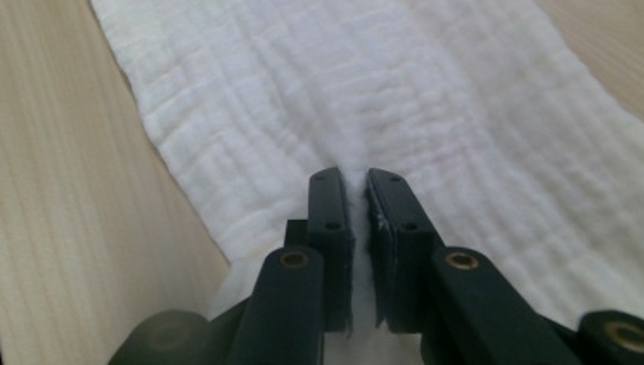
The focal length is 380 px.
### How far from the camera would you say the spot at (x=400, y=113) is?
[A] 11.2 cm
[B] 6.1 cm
A

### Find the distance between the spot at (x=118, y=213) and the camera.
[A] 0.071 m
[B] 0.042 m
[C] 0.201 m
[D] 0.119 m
D

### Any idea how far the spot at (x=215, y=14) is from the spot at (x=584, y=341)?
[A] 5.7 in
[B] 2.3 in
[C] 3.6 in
A

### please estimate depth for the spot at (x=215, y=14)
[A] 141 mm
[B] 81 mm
A

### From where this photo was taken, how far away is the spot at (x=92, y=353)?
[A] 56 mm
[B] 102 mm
B

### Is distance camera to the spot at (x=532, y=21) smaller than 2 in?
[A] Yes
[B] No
B

